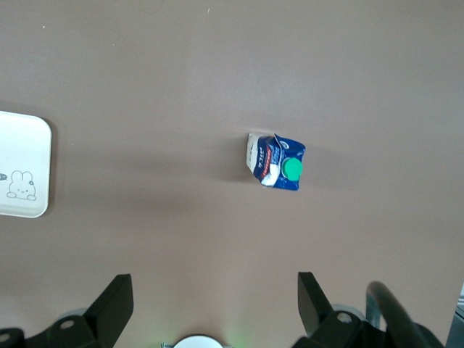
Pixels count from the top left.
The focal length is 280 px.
Operator: how far is the green cap at (292, 167) in front of gripper along the direction its pointing
Report lengths in cm.
Robot: approx. 28 centimetres
Operator: For the hand to aim right at the green cap at (292, 167), up or down according to its camera?
Robot: up
Operator: Need the left-right offset of the green cap at (292, 167) wrt the fingertips. Report lengths in cm.
Robot: right: 10 centimetres
